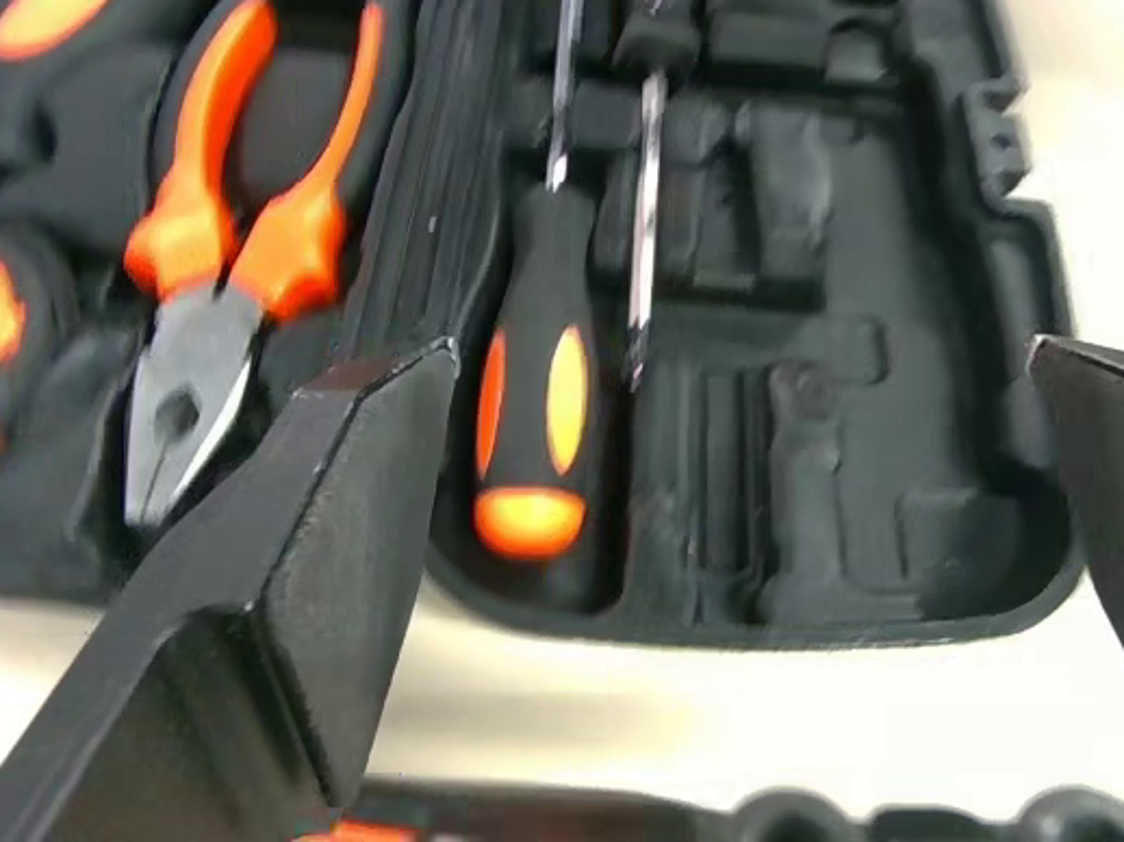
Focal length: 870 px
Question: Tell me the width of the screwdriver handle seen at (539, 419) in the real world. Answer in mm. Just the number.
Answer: 23

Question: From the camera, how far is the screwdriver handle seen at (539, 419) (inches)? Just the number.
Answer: 6.6

